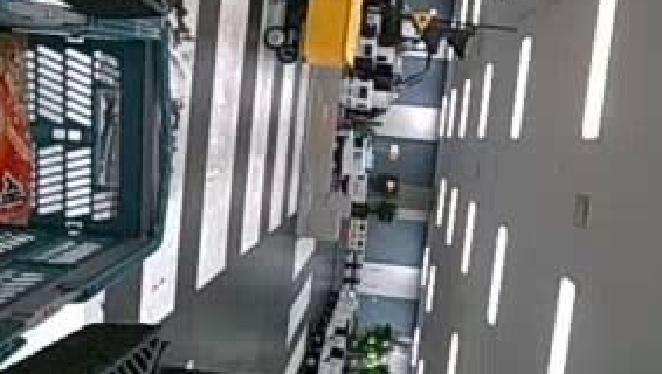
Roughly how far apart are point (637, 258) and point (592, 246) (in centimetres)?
64.8

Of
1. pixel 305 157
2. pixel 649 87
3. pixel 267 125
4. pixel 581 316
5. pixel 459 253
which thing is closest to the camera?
pixel 649 87

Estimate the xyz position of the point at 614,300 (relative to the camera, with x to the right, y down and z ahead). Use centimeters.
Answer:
(186.3, 74.8, 324.8)

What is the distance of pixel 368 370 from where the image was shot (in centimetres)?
1027.9

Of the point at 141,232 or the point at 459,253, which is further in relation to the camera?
the point at 459,253

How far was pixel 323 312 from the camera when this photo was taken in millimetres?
11355

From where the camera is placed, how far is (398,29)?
9.52m

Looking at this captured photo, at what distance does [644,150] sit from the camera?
3.06 m

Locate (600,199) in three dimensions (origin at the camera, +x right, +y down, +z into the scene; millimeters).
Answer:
(1978, 95, 3619)

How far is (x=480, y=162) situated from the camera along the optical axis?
8.33 m

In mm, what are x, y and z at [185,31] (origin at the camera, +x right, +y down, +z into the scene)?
(-746, -808, 2638)

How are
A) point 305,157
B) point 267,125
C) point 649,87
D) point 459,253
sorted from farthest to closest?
point 459,253, point 305,157, point 267,125, point 649,87

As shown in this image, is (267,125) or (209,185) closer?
(209,185)

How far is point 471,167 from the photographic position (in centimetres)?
909.1

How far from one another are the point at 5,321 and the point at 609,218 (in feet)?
12.45

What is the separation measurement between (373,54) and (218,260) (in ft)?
21.39

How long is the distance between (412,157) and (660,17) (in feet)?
36.34

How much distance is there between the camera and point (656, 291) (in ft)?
9.08

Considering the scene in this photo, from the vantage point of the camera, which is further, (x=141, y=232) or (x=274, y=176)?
(x=274, y=176)

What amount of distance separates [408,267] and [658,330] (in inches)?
462.27

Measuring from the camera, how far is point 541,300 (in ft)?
15.22

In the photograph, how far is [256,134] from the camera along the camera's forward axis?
13.738ft

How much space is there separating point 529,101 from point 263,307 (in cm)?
378.6
